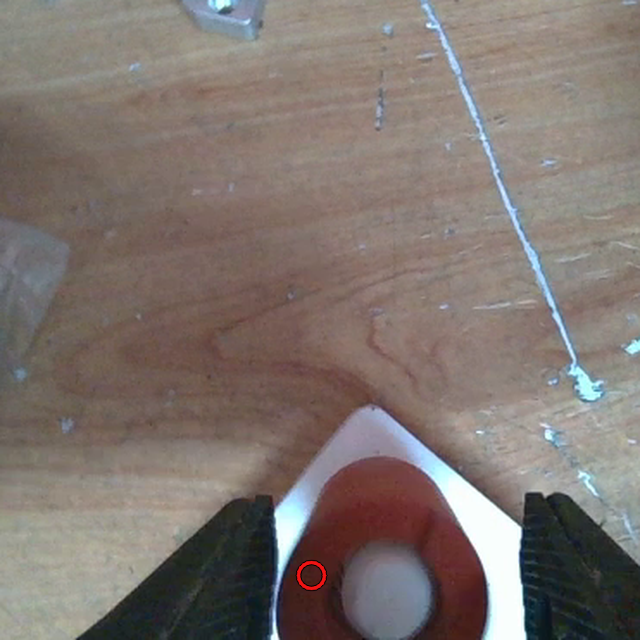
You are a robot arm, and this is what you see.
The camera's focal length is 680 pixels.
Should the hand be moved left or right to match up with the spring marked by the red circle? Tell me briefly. Should be left.
